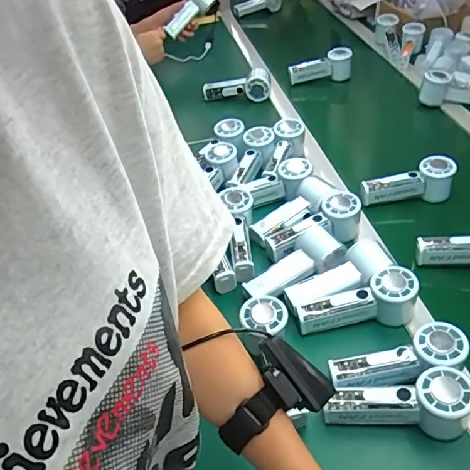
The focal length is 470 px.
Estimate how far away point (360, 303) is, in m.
0.587
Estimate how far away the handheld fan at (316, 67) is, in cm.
114.6
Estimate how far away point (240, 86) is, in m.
1.054
